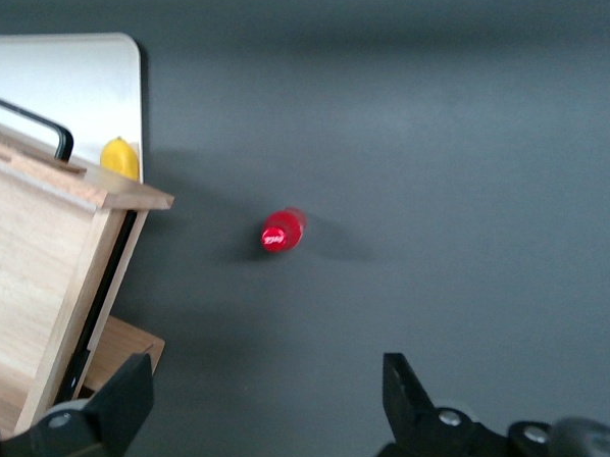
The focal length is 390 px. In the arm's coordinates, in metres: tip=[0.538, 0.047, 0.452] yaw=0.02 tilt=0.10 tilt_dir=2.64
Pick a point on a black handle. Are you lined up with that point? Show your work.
Black handle: pixel (64, 148)
Where the gripper would land: (309, 235)
Offset right in the image: about -0.215 m
Offset up in the image: about 0.113 m
Image right, in the arm's axes = (cos(yaw), sin(yaw)) = (cos(0.02), sin(0.02)) = (1.000, 0.020)
Image up, in the arm's axes = (-sin(yaw), cos(yaw)) = (-0.020, 1.000)
Move = offset right * image right + offset up * image up = -0.215 * (1.000, 0.020) + 0.113 * (-0.020, 1.000) = (-0.217, 0.109) m
Goal = tip + move = (0.538, 0.047) + (-0.217, 0.109) = (0.321, 0.156) m
Distance to move = sqrt((-0.217)^2 + 0.109^2) = 0.243 m
Lined up (within 0.02 m)? 0.243 >= 0.02, so no
